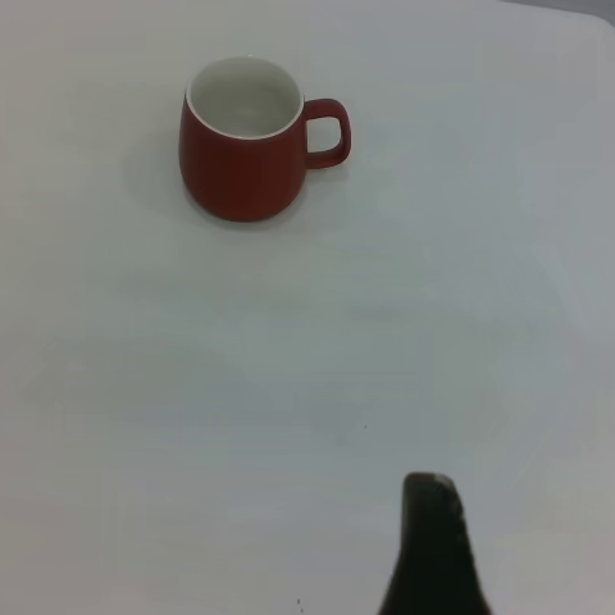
Edge to edge, the red cup spans 100 millimeters.
distance from the handle near (326, 108) to the red cup near (246, 159) is roughly 87 millimeters
Along the camera's viewing axis, the red cup is 521 millimeters out.
